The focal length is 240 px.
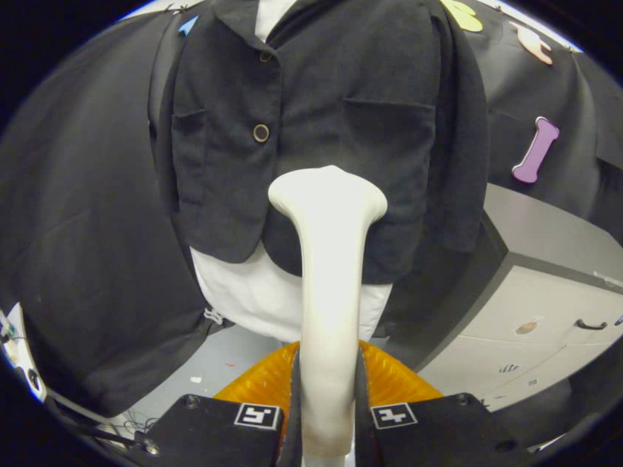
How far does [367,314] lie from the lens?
29.7 centimetres

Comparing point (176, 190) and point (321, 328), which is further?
point (176, 190)

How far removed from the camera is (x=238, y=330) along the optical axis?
1253 mm

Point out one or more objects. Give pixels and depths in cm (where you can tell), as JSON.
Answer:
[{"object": "grey cabinet", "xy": [555, 289]}, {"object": "dark jacket", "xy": [325, 112], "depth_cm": 21.3}, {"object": "garment steamer", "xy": [329, 274], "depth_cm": 13.1}, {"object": "button", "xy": [260, 132], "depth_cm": 24.3}, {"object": "white shirt", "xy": [251, 289], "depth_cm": 35.6}]

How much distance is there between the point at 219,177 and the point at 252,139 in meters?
0.07

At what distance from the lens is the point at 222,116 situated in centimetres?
25.2

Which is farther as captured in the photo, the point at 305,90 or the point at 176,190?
the point at 176,190

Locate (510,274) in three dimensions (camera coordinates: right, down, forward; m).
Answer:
(0.211, 0.046, 0.185)

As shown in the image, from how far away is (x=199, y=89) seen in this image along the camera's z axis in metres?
0.24

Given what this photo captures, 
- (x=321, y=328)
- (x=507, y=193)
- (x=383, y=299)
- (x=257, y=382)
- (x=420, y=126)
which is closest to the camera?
(x=257, y=382)

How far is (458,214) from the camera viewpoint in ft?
0.77

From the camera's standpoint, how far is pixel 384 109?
0.19 metres

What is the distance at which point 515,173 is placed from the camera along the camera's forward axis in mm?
537

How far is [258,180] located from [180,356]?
1.34 meters

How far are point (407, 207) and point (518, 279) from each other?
16.1 cm

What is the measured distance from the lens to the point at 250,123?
0.800 feet

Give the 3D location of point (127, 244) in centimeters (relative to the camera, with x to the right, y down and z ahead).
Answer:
(-77.7, 3.5, 77.4)

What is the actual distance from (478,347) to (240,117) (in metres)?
0.49
